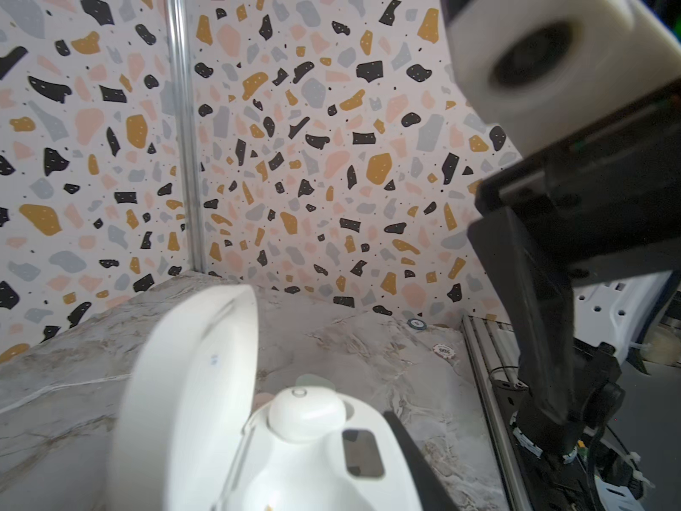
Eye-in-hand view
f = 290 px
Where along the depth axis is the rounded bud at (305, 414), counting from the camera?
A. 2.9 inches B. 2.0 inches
A
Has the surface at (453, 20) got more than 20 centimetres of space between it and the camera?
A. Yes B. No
B
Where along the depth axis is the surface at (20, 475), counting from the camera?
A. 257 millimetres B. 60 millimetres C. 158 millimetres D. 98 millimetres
A
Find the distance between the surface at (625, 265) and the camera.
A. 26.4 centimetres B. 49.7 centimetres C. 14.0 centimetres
C
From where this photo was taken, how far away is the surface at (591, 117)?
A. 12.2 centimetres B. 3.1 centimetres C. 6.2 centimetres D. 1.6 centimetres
A
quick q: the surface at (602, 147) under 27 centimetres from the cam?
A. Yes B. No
A
